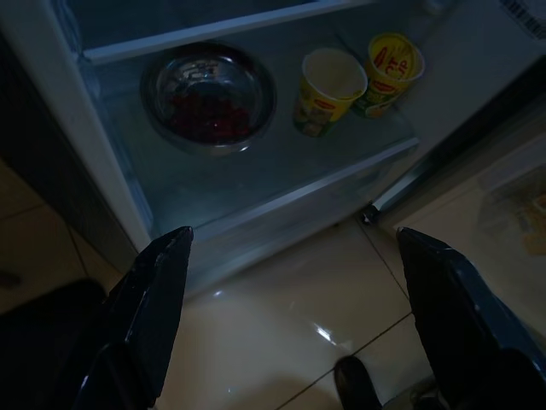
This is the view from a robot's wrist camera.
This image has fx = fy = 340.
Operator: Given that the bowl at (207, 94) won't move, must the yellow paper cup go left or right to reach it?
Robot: left
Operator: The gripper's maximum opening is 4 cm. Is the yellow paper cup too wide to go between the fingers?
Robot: yes
